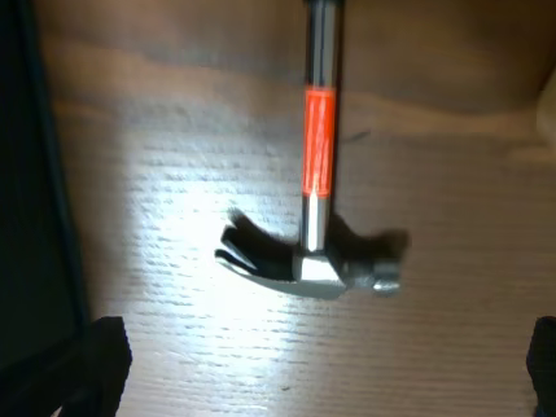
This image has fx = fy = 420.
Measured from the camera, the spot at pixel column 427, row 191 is 14.8 centimeters away.
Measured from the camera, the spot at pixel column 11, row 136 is 13.4 centimeters away.
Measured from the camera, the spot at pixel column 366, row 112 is 13.8 centimeters away.
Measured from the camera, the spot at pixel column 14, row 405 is 6.9 centimeters away.
